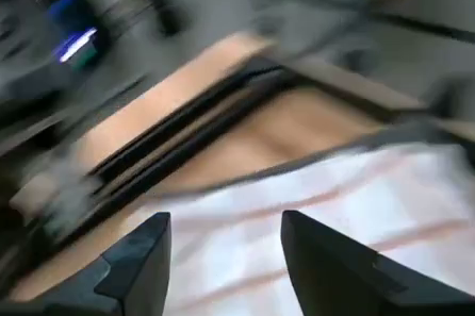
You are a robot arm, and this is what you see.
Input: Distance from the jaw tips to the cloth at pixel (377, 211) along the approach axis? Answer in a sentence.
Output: Depth-wise, along the approach, the cloth at pixel (377, 211) lies in front of the fingers by 12.0 centimetres.
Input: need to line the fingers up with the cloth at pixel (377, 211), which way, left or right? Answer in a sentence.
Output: For alignment with the cloth at pixel (377, 211), the direction of travel is right.
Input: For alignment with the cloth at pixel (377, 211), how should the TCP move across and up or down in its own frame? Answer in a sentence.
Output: Aligning the claw with the cloth at pixel (377, 211) in the gripper frame takes 11.8 centimetres right and 5.6 centimetres down.
